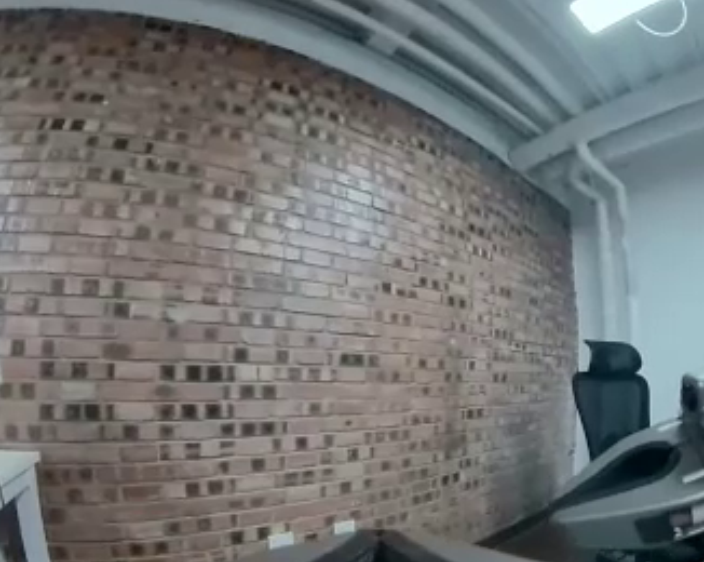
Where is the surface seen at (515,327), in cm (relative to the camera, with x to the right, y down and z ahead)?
(95.2, 24.0, 176.8)

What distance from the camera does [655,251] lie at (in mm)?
1760

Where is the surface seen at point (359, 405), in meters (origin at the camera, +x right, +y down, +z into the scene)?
(0.025, 0.467, 1.171)

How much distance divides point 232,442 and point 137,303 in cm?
51.9

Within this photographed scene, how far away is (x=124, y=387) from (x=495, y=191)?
2.093 m

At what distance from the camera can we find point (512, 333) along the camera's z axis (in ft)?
5.723

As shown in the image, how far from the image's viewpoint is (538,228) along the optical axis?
215.9 centimetres

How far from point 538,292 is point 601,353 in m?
0.820

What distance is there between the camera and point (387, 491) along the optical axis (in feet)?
3.709

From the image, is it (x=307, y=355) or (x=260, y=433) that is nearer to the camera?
(x=260, y=433)

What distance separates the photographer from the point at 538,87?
5.549ft

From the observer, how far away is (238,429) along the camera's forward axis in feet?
3.097

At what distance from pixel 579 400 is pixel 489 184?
53.31 inches

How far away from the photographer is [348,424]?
1.129 metres

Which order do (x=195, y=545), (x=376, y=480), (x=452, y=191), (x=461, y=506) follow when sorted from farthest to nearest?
(x=452, y=191) → (x=461, y=506) → (x=376, y=480) → (x=195, y=545)

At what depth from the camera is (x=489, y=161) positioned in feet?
6.530

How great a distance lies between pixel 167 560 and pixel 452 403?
1.317 metres

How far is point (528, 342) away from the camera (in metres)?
1.815

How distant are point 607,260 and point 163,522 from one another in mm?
2843

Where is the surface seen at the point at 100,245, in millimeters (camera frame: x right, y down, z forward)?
(-757, -145, 892)

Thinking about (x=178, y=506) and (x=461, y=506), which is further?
(x=461, y=506)

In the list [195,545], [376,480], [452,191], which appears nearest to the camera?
[195,545]

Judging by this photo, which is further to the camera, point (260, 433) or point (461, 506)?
point (461, 506)
